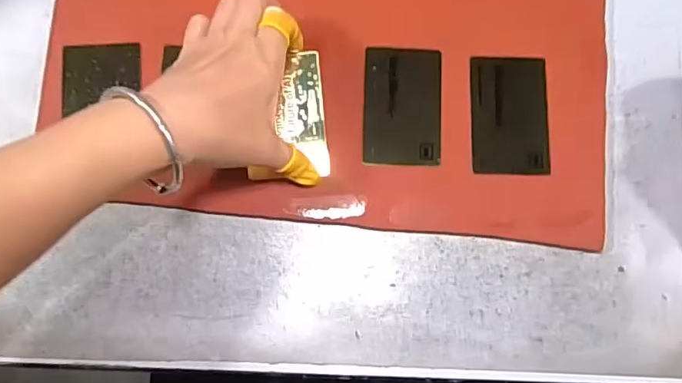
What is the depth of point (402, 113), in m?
0.36
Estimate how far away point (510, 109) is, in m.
0.36
